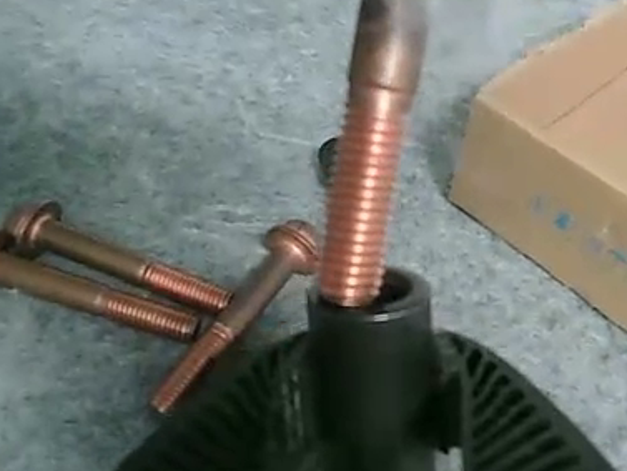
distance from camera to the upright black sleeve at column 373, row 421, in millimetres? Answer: Approximately 109 mm.
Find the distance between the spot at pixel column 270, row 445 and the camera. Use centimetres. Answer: The depth is 10 cm.
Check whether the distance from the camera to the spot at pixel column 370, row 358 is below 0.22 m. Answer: Yep.
